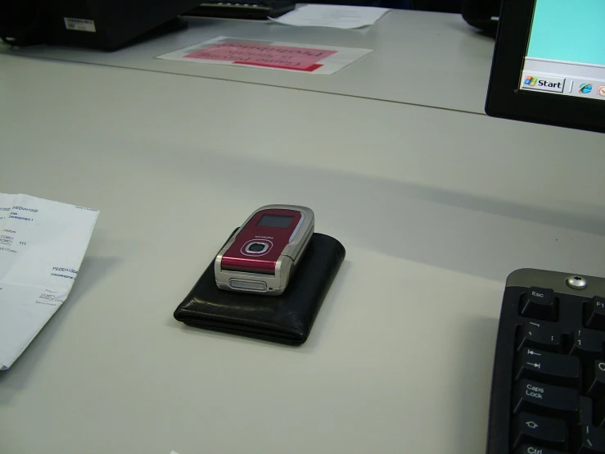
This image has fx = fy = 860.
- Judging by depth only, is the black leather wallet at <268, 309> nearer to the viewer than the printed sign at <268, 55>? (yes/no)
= yes
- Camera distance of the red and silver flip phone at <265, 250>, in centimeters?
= 54
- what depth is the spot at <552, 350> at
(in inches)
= 18
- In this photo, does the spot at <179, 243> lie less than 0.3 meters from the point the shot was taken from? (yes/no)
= no
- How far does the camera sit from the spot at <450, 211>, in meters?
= 0.65
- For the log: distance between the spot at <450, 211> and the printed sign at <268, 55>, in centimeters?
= 48
